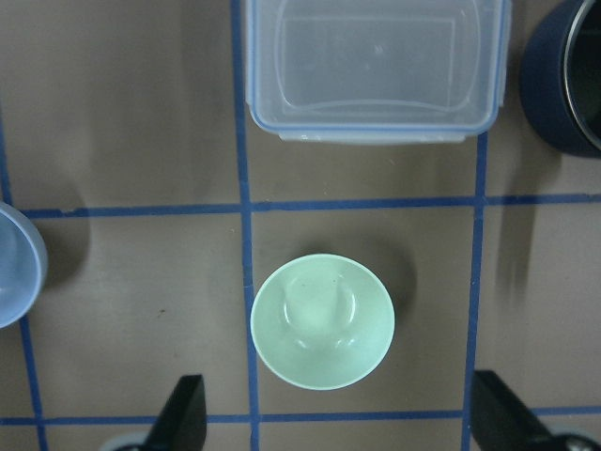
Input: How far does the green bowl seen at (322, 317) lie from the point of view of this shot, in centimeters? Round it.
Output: It's 46 cm away.
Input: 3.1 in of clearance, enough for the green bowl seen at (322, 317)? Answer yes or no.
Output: no
